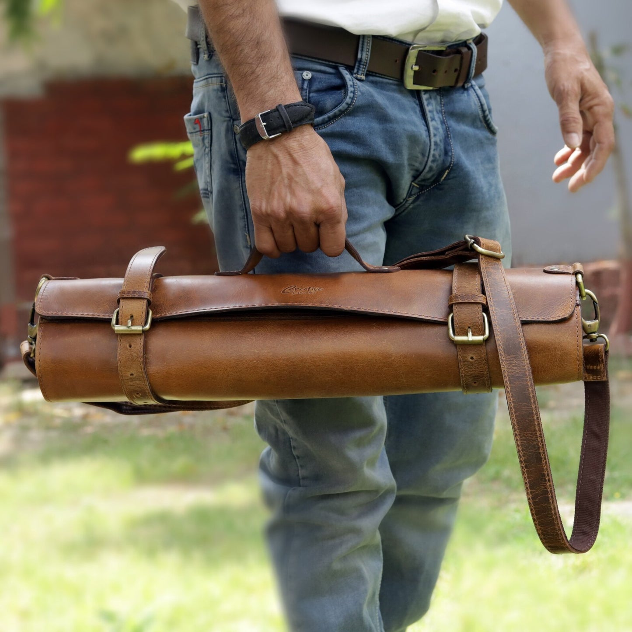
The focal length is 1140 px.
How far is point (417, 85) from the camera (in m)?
1.072
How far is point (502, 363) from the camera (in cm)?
97.1
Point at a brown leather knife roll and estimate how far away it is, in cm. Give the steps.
Location: (336, 346)
Opposite edges: (31, 319), (606, 368)
Apparent size = √((606 - 31)² + (368 - 319)²) = 577 px
Real size ≈ 51.2 cm
Distance = focal length · real size / apparent size = 1140 · 51.2 / 577 = 101.2 cm
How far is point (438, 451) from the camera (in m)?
1.195
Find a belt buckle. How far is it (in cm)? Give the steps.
Location: (414, 68)
Opposite edges: (407, 88), (426, 43)
Apparent size = √((426 - 407)² + (88 - 43)²) = 49 px
Real size ≈ 4.4 cm
Distance = focal length · real size / apparent size = 1140 · 4.4 / 49 = 102.4 cm
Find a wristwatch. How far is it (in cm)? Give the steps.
Location: (275, 122)
Opposite edges: (239, 136), (315, 107)
Apparent size = √((315 - 239)² + (136 - 107)²) = 81 px
Real size ≈ 7.0 cm
Distance = focal length · real size / apparent size = 1140 · 7.0 / 81 = 98.5 cm
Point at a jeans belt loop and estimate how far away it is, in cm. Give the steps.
Location: (471, 63)
Opposite edges: (468, 87), (473, 42)
Apparent size = √((473 - 468)² + (87 - 42)²) = 45 px
Real size ≈ 4.5 cm
Distance = focal length · real size / apparent size = 1140 · 4.5 / 45 = 114.0 cm
